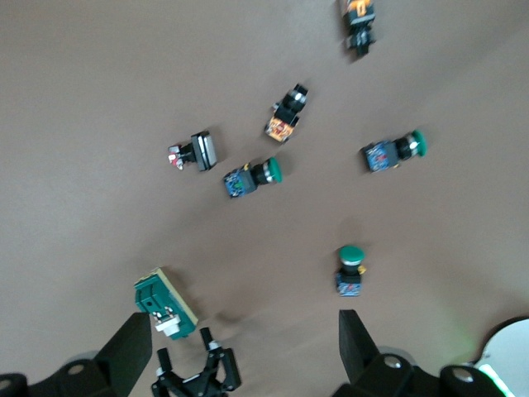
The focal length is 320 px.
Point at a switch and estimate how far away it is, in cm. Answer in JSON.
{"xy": [165, 303], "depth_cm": 49.9}
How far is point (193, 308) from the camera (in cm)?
54.9
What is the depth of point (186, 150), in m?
0.438
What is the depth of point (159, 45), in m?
0.414
